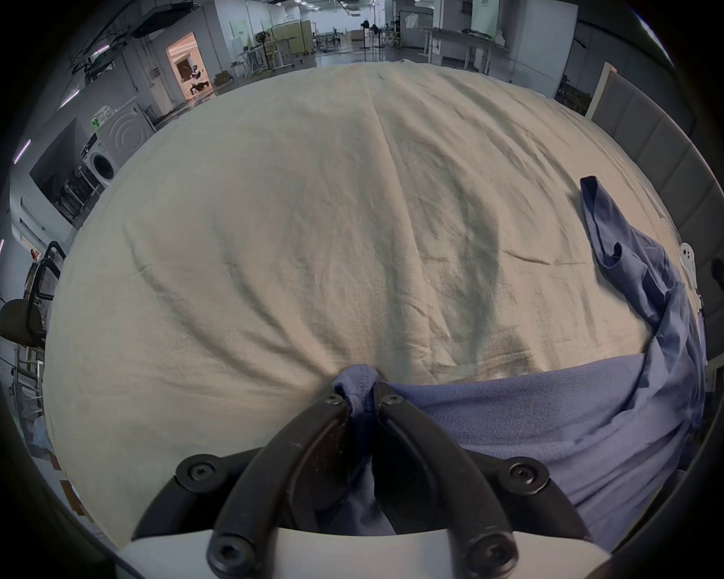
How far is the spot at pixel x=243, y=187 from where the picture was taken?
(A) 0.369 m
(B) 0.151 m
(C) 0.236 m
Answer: B
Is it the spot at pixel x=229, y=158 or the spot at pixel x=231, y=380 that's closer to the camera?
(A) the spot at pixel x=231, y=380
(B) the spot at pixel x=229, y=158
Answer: A
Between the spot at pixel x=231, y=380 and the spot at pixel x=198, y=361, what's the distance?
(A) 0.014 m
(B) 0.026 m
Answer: B
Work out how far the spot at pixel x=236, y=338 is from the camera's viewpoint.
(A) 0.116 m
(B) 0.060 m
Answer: A
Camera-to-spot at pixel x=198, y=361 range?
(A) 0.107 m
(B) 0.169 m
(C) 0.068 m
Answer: A
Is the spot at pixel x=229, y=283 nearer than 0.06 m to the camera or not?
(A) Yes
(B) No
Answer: B
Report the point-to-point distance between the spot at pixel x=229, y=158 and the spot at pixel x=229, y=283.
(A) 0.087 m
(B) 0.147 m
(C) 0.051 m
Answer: B
